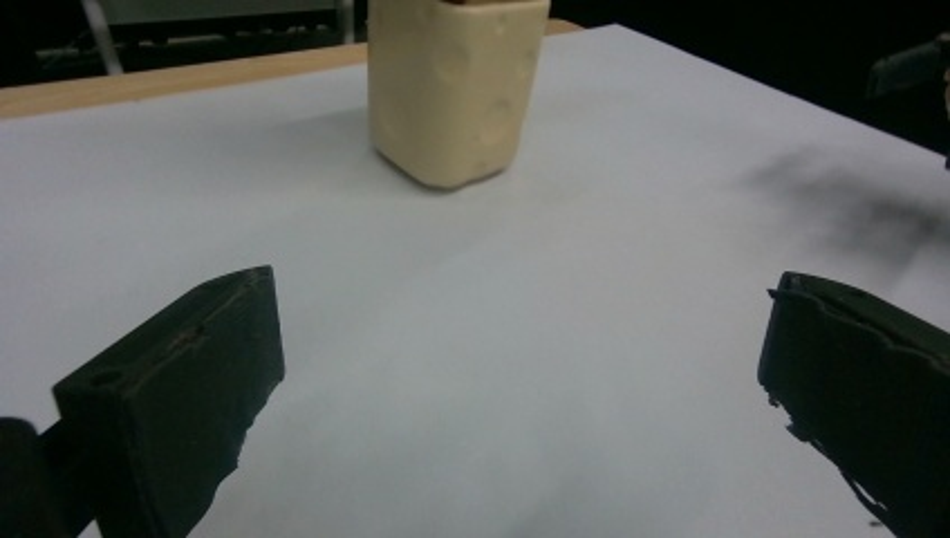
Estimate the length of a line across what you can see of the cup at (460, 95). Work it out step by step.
Physical span ≈ 10.0 cm
Edges: (368, 95), (529, 95)
Span in the image = 529 − 368 = 161 px
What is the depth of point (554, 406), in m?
0.209
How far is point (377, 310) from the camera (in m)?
0.234
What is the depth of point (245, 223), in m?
0.266
